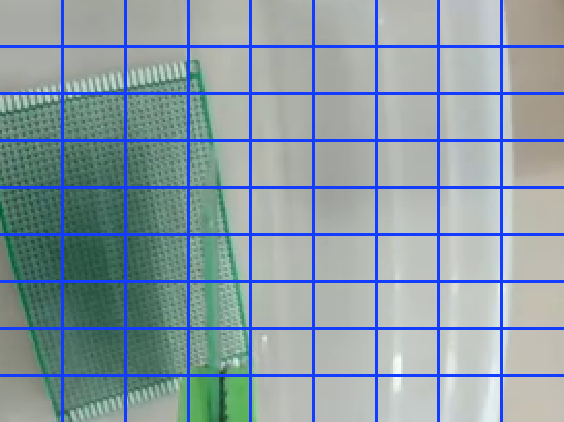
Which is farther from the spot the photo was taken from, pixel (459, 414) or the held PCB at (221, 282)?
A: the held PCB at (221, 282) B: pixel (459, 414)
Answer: B
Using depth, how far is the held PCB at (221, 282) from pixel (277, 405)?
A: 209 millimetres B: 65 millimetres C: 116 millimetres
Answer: B
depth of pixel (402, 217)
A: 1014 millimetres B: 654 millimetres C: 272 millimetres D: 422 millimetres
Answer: C
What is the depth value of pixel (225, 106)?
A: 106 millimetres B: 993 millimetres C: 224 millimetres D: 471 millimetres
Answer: C
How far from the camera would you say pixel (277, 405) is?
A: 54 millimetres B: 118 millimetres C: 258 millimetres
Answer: C
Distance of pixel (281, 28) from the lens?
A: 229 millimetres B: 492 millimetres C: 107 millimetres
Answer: A
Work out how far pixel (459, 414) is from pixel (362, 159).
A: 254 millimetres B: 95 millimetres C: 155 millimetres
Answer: C
